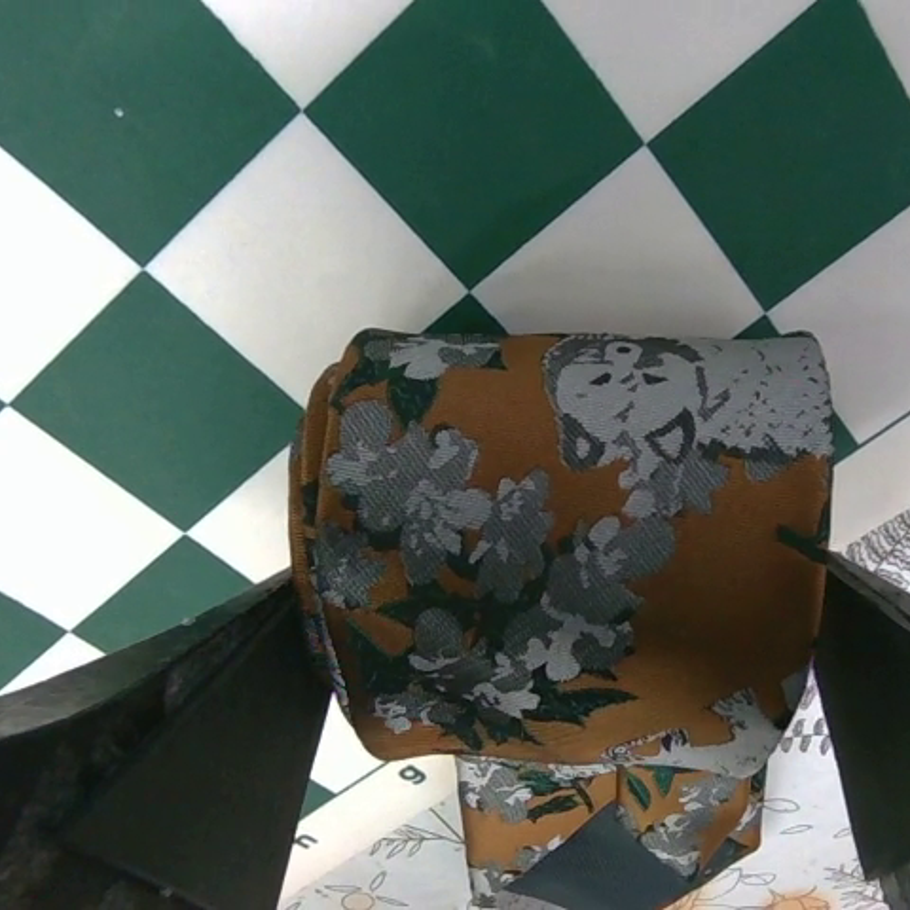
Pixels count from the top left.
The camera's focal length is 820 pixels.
Q: What's the straight-line gap from fingertip to the chessboard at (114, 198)?
A: ~3.7 in
